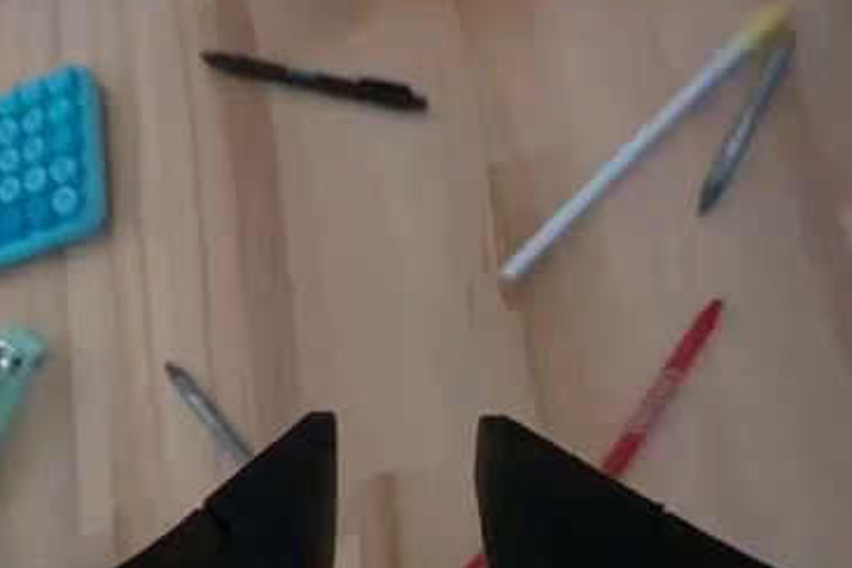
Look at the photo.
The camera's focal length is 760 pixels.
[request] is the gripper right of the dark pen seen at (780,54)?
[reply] no
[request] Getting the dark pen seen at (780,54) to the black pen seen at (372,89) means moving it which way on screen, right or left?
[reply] left
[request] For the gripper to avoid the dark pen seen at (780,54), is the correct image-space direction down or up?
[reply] down
